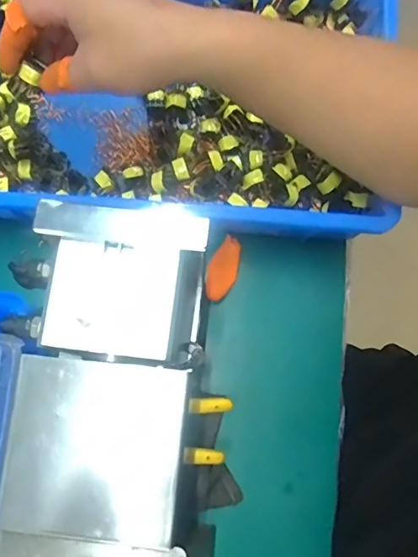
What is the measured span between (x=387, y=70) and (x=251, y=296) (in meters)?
0.195

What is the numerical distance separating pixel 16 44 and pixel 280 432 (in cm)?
34.8

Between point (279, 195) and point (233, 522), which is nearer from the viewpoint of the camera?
point (233, 522)

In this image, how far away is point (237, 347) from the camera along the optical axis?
0.404m

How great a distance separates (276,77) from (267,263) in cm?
16.1

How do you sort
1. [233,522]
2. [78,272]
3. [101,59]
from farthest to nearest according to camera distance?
[233,522], [101,59], [78,272]

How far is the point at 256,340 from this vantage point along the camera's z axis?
406 mm

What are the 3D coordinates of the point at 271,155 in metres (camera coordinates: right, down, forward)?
(0.054, -0.106, 0.419)

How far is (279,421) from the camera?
39.0cm

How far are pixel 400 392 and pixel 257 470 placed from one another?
133mm

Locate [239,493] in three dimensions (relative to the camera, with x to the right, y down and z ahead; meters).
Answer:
(0.024, 0.172, 0.368)

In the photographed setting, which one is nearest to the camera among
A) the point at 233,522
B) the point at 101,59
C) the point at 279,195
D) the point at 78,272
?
the point at 78,272

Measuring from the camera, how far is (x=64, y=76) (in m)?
0.318

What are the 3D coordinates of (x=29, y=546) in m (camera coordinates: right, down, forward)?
(-0.101, 0.151, 0.251)

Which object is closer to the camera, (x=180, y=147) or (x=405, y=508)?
(x=405, y=508)

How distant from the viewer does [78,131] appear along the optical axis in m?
0.444

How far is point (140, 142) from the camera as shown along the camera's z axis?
0.433 m

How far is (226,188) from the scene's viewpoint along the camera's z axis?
0.408m

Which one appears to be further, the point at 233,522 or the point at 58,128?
the point at 58,128

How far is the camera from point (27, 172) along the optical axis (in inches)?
16.13

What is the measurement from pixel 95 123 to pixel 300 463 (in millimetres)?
353

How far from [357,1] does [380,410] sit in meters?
0.355

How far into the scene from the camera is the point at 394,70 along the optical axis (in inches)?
11.80
